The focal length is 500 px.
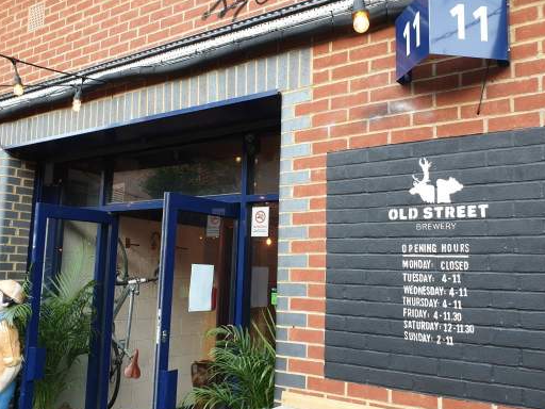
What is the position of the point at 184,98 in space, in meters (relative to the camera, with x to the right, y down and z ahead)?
(-0.62, -0.75, 3.54)

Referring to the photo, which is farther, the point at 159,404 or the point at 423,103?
the point at 159,404

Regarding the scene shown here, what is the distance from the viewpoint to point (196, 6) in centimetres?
363

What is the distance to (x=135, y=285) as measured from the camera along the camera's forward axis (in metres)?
5.50

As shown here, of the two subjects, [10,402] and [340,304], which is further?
[10,402]

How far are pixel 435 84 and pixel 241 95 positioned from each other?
1.25m

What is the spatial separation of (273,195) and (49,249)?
8.69 feet

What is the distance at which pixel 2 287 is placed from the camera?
3995mm

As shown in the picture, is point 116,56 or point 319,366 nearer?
point 319,366

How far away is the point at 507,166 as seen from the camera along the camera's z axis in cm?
234

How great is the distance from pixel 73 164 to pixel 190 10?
2.27 metres

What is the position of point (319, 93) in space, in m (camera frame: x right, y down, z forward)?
(0.28, -0.65, 2.95)

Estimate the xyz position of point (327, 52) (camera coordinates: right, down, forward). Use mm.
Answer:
(322, -893, 2961)

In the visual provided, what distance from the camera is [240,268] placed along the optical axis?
3.74 metres

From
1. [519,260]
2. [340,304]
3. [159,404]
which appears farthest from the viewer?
[159,404]

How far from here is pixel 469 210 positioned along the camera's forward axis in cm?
241

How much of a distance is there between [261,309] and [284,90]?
1614 mm

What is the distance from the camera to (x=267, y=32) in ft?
10.2

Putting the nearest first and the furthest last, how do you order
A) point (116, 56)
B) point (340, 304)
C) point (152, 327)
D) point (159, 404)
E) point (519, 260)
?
point (519, 260)
point (340, 304)
point (159, 404)
point (116, 56)
point (152, 327)

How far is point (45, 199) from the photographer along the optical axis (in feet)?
16.5

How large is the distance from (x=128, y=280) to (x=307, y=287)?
10.2 ft

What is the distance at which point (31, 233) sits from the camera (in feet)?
16.0

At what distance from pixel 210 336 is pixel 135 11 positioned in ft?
8.51
